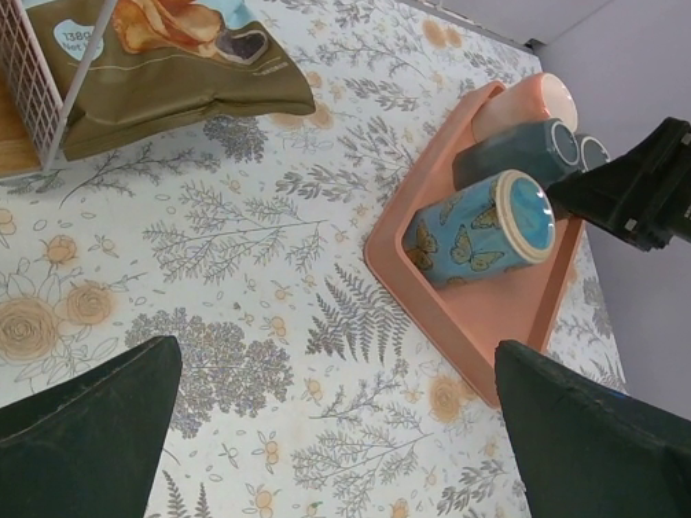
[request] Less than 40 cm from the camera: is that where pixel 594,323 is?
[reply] nope
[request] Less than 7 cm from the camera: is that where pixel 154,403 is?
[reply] nope
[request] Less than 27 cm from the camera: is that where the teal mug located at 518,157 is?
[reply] nope
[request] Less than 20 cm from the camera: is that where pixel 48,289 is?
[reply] nope
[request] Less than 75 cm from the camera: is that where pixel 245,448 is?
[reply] yep
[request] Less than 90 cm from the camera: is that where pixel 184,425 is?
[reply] yep
